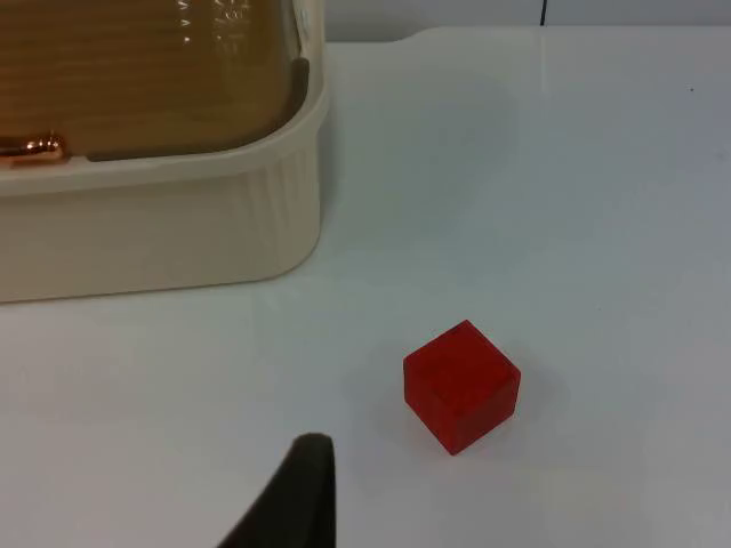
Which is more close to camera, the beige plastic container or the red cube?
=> red cube
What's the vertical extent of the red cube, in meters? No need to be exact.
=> 0.05
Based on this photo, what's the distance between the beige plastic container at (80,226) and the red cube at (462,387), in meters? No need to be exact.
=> 0.26
